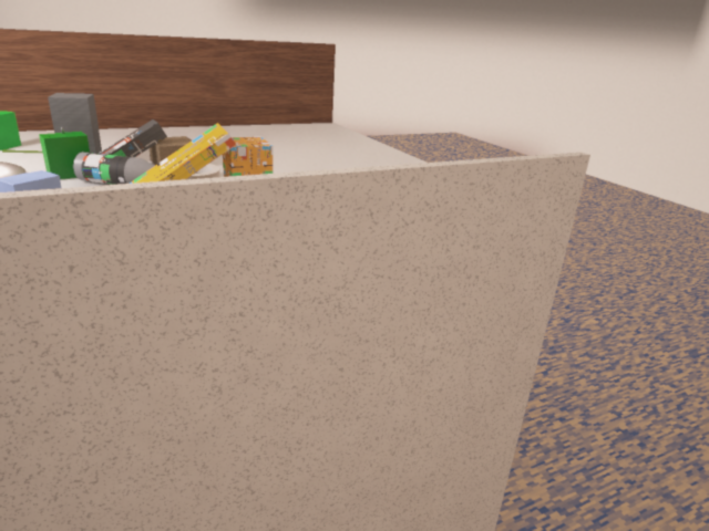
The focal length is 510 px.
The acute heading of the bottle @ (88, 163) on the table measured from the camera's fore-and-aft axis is 82 deg.
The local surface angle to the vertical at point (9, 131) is 0 deg.
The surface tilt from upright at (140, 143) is 1 deg.
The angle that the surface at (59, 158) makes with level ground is 90 deg.
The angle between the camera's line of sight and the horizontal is 25 deg.
